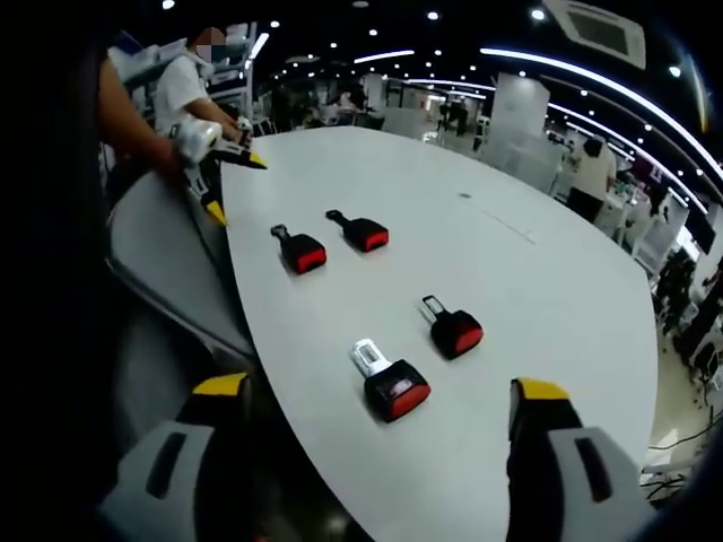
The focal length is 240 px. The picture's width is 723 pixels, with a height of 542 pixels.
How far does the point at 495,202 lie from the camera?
0.63 meters

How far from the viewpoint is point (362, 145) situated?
110.3 centimetres

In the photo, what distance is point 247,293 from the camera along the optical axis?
0.991ft

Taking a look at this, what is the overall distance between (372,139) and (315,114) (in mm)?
4540

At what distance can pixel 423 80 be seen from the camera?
4.41 meters

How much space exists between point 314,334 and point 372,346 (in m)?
0.07

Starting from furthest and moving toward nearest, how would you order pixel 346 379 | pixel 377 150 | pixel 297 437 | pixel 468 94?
pixel 468 94 > pixel 377 150 > pixel 346 379 > pixel 297 437

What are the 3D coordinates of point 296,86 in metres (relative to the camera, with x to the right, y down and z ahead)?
(-1.690, -4.445, 4.100)

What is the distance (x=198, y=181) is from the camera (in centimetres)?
30.6

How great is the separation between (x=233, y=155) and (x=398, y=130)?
195.3cm

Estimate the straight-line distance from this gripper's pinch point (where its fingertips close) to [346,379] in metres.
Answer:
0.11

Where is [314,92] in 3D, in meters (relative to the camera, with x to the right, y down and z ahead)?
(-1.273, -4.336, 4.297)

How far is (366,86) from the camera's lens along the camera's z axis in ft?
15.04

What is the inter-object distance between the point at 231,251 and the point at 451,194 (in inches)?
22.60

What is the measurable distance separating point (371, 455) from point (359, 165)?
0.83 meters

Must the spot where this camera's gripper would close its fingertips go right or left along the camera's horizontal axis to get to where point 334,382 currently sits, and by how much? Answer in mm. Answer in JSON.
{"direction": "left", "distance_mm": 38}

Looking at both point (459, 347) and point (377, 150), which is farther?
point (377, 150)

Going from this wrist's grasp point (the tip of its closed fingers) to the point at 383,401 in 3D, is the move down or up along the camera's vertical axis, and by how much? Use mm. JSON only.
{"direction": "down", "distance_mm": 47}

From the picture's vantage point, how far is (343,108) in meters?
4.68

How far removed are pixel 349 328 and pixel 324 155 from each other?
0.87m

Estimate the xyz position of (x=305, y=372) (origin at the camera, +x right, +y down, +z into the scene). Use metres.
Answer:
(-0.065, 0.100, 0.227)

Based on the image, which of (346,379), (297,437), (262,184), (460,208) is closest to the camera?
(297,437)

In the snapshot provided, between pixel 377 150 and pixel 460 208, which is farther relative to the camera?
pixel 377 150

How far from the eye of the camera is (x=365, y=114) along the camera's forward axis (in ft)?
15.85

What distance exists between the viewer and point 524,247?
17.51 inches

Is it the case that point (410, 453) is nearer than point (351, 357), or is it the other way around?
point (410, 453)

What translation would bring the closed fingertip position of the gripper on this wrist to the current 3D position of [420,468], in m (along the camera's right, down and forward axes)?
(0.042, 0.109, 0.032)
